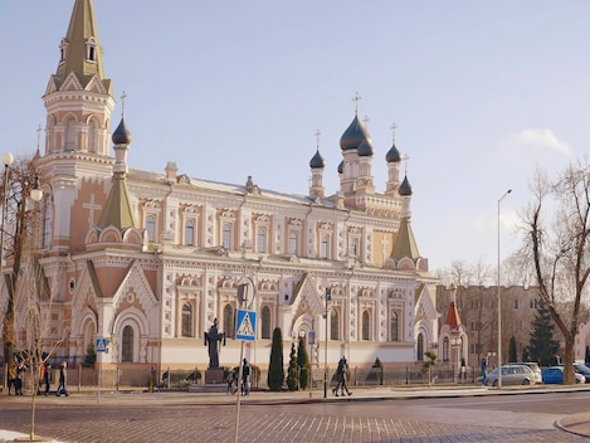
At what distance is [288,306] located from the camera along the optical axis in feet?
194

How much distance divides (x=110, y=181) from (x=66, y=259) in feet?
19.2

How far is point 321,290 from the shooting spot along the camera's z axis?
62.2m

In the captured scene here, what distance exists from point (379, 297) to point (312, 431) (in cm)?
4270

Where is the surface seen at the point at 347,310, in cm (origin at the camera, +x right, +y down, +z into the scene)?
(373, 627, 6308)

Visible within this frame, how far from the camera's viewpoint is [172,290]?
53.9m

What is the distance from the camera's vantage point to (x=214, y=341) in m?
45.9

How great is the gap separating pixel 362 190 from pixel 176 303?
2323 cm

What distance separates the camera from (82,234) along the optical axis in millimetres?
56101

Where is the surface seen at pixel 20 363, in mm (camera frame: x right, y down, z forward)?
(-13390, 6912, 43789)

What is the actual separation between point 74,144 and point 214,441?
128 ft

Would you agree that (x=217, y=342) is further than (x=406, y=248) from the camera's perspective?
No

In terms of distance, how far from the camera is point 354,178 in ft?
242

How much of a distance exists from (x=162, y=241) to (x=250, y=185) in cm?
1007

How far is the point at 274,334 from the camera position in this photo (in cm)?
4723

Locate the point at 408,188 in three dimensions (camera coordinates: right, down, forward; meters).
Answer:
(9.07, -2.67, 71.46)

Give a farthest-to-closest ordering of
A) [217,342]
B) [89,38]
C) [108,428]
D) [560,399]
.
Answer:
[89,38]
[217,342]
[560,399]
[108,428]

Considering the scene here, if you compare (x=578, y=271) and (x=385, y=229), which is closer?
(x=578, y=271)

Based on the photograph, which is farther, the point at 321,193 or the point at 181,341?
the point at 321,193

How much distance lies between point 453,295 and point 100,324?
3284cm

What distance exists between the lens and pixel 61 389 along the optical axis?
3972 cm

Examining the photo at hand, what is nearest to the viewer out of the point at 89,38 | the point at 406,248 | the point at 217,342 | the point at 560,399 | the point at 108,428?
the point at 108,428

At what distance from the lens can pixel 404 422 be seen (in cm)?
2585
